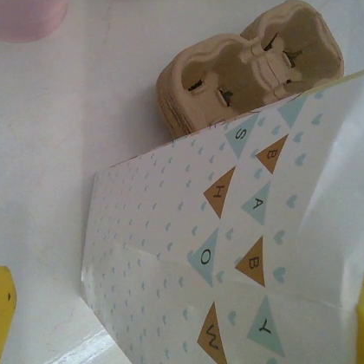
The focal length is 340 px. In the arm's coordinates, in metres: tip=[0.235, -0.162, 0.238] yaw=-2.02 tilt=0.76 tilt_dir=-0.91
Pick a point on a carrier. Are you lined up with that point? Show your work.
Carrier: at (249, 60)
Spot straight below the gripper: (57, 247)
Error right in the picture ≈ 0.161 m
Error up in the picture ≈ 0.171 m
Picture right, in the arm's axes = (cos(yaw), sin(yaw)) = (cos(-2.02), sin(-2.02)) = (-0.434, -0.901)
Picture up, in the arm's axes = (-sin(yaw), cos(yaw)) = (0.901, -0.434)
Move = error right × picture right + error up × picture up = 0.161 × (-0.434, -0.901) + 0.171 × (0.901, -0.434) = (0.084, -0.219) m
New position = tip + move = (0.235, -0.162) + (0.084, -0.219) = (0.319, -0.381) m
Length of the move = √(0.084² + (-0.219)²) = 0.235 m
Lined up (within 0.02 m)? 0.235 ≥ 0.02, so no
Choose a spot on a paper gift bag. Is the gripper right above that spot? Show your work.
Paper gift bag: at (237, 243)
Spot straight below the gripper: (57, 247)
Error right in the picture ≈ 0.024 m
Error up in the picture ≈ 0.010 m
Picture right, in the arm's axes = (cos(yaw), sin(yaw)) = (cos(-2.02), sin(-2.02)) = (-0.434, -0.901)
Picture up, in the arm's axes = (-sin(yaw), cos(yaw)) = (0.901, -0.434)
Move = error right × picture right + error up × picture up = 0.024 × (-0.434, -0.901) + 0.010 × (0.901, -0.434) = (-0.001, -0.026) m
New position = tip + move = (0.235, -0.162) + (-0.001, -0.026) = (0.234, -0.188) m
Length of the move = √((-0.001)² + (-0.026)²) = 0.026 m
Lined up (within 0.02 m)? 0.026 ≥ 0.02, so no
